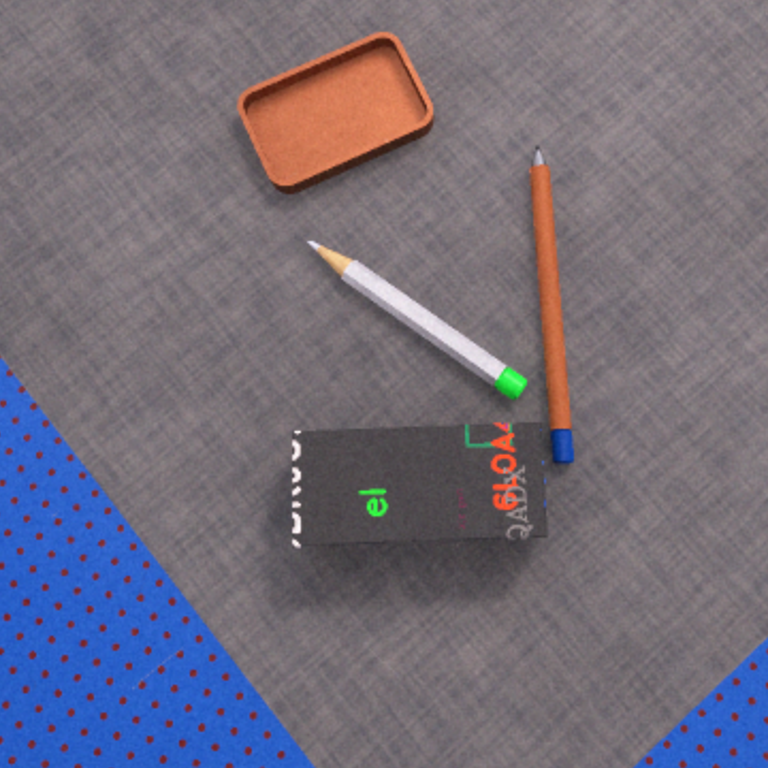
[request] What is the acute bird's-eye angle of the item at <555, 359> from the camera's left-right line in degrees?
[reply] 87
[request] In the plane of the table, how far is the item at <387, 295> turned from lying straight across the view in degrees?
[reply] 36
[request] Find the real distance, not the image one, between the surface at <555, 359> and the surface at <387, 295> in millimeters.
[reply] 72
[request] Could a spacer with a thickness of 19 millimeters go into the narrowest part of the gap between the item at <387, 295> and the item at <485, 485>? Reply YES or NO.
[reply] NO
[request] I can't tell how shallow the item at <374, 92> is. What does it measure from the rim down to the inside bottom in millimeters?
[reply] 8
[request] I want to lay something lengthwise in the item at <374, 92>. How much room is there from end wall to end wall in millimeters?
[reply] 70
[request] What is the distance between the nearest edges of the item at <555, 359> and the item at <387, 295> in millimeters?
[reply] 8
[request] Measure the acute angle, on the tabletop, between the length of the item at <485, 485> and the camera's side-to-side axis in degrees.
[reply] 1
